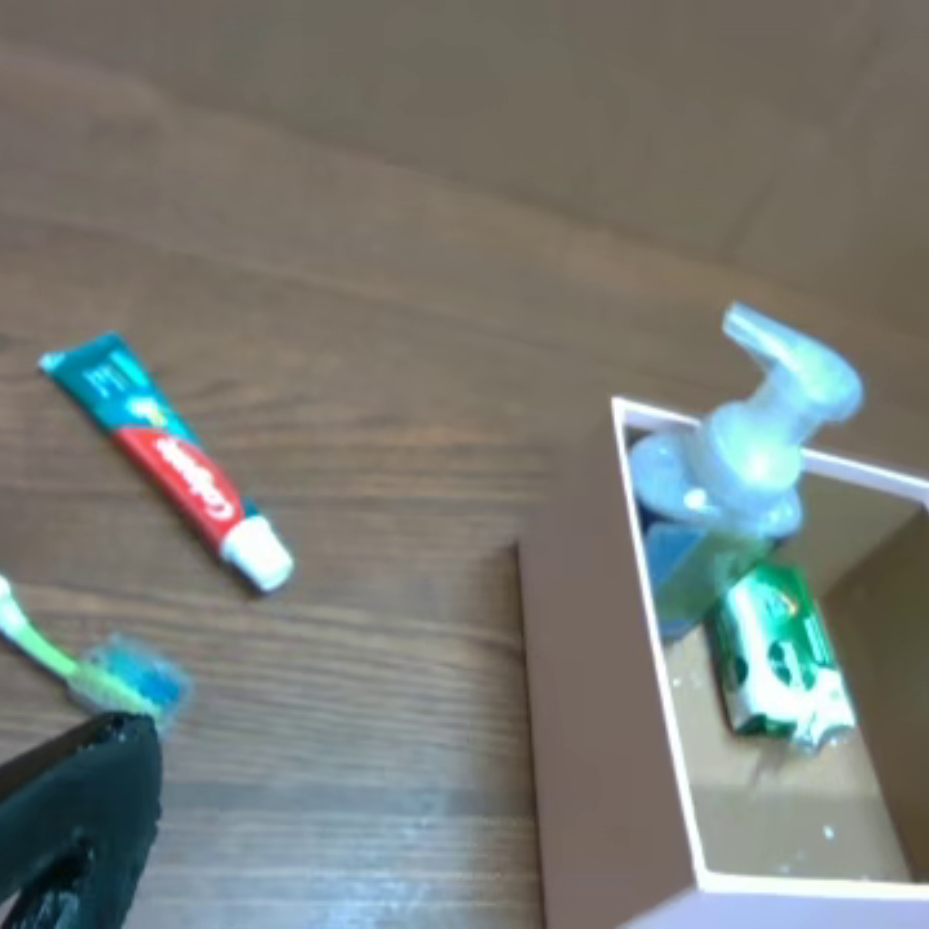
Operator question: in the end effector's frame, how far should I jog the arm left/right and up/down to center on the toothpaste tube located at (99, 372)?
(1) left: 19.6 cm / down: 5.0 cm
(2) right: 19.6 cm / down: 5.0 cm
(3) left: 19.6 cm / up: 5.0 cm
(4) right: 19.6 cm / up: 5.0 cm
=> (1) left: 19.6 cm / down: 5.0 cm
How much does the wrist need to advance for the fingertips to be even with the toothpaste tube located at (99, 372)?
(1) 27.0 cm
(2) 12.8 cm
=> (1) 27.0 cm
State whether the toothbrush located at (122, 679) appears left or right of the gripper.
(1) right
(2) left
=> (2) left
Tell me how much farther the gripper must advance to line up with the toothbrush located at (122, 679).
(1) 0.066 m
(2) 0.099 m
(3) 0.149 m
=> (3) 0.149 m
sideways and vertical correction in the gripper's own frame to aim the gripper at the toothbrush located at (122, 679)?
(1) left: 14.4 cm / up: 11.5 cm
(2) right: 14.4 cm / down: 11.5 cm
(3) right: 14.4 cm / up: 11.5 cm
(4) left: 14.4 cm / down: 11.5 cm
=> (4) left: 14.4 cm / down: 11.5 cm
